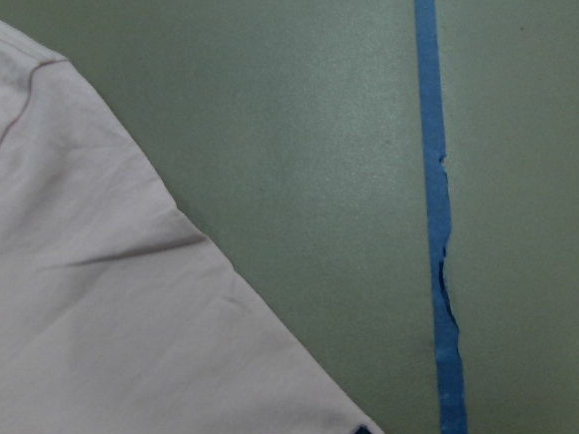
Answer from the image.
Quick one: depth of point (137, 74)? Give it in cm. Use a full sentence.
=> Along the camera's viewing axis, point (137, 74) is 20.9 centimeters out.
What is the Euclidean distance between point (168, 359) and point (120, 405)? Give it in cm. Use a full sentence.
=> The actual distance between point (168, 359) and point (120, 405) is close to 2.3 centimeters.
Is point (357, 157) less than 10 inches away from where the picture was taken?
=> Yes.
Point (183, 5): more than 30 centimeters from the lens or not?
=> No.
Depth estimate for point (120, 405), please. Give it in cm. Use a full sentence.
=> Along the camera's viewing axis, point (120, 405) is 17.1 centimeters out.
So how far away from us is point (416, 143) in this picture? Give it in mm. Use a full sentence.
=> The camera sees point (416, 143) at a depth of 198 millimeters.
